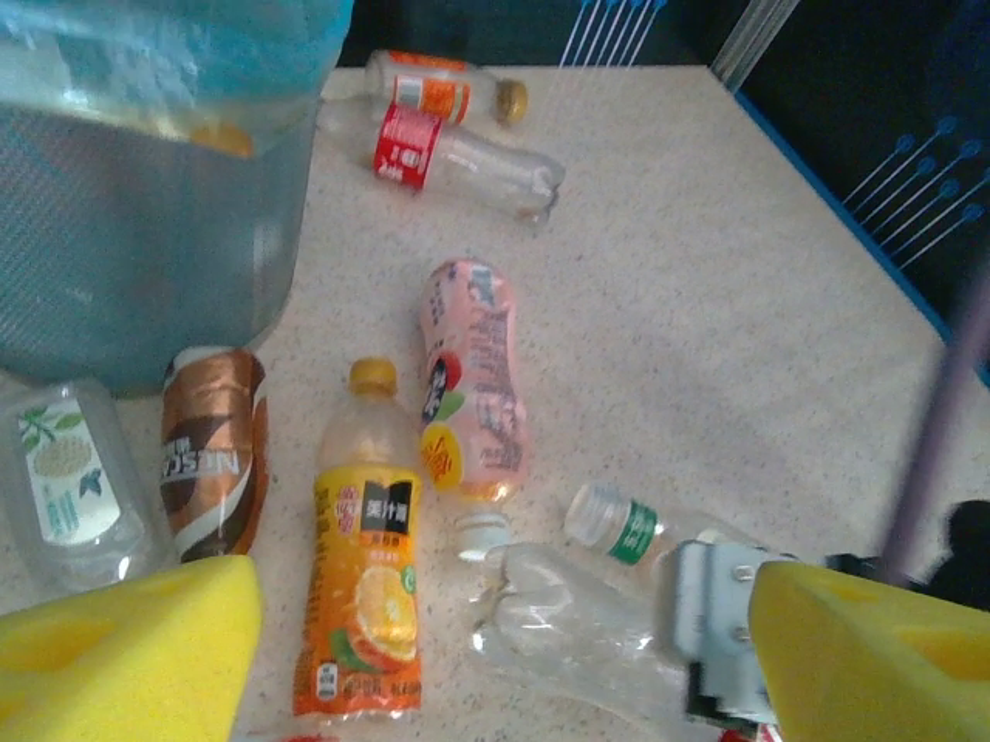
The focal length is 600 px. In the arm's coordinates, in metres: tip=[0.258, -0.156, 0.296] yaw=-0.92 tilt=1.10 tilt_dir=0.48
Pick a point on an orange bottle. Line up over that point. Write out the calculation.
Orange bottle: pixel (359, 660)
Going straight down, the gripper lands at: (348, 711)
Error right in the image ≈ 0.002 m
Error up in the image ≈ 0.021 m
Image right, in the arm's axes = (cos(yaw), sin(yaw)) = (cos(-0.92), sin(-0.92)) = (0.606, -0.796)
Image up, in the arm's axes = (-sin(yaw), cos(yaw)) = (0.796, 0.606)
Move = error right * image right + error up * image up = 0.002 * (0.606, -0.796) + 0.021 * (0.796, 0.606) = (0.018, 0.011) m
Target = tip + move = (0.258, -0.156) + (0.018, 0.011) = (0.276, -0.145) m
Length of the move = sqrt(0.018^2 + 0.011^2) = 0.021 m
Lined up to begin with (within 0.02 m)? 0.021 >= 0.02, so no
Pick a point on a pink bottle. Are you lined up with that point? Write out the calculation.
Pink bottle: pixel (475, 433)
Going straight down, the gripper lands at: (348, 711)
Error right in the image ≈ 0.052 m
Error up in the image ≈ 0.146 m
Image right, in the arm's axes = (cos(yaw), sin(yaw)) = (cos(-0.92), sin(-0.92)) = (0.606, -0.796)
Image up, in the arm's axes = (-sin(yaw), cos(yaw)) = (0.796, 0.606)
Move = error right * image right + error up * image up = 0.052 * (0.606, -0.796) + 0.146 * (0.796, 0.606) = (0.148, 0.047) m
Target = tip + move = (0.258, -0.156) + (0.148, 0.047) = (0.406, -0.109) m
Length of the move = sqrt(0.148^2 + 0.047^2) = 0.155 m
Lined up (within 0.02 m)? 0.155 >= 0.02, so no
